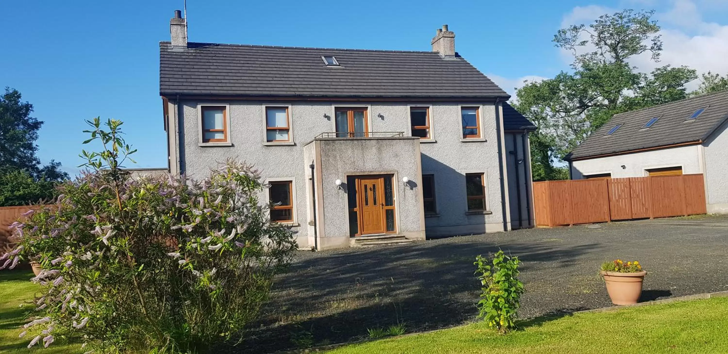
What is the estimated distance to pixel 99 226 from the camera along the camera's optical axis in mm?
5117

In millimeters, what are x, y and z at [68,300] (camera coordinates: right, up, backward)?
(-2844, -1191, -5227)

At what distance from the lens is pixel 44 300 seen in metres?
5.36

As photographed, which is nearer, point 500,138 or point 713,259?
point 713,259

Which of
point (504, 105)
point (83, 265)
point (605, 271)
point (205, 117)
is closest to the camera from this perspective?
point (83, 265)

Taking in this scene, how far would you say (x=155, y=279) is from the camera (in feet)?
18.2

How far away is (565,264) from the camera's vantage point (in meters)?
12.0

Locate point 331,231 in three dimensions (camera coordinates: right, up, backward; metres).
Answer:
(-1.10, -1.82, -18.23)

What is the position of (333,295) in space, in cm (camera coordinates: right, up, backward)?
(-55, -211, -966)

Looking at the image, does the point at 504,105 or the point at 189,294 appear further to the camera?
the point at 504,105

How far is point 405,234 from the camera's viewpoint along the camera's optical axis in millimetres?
19000

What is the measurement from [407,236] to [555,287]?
9.84 metres

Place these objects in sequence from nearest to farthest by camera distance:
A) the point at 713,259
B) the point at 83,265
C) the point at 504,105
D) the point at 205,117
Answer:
the point at 83,265, the point at 713,259, the point at 205,117, the point at 504,105

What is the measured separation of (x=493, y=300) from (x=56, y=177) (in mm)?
42545

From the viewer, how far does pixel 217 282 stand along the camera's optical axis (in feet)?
18.0

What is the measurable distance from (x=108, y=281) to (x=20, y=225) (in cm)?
102

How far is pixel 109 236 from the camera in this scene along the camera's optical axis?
5.05 metres

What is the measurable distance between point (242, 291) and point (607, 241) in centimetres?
1362

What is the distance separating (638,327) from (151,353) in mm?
5371

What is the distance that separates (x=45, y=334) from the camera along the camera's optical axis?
5.32 meters

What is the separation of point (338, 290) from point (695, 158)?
71.6 ft

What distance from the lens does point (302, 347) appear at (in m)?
6.45
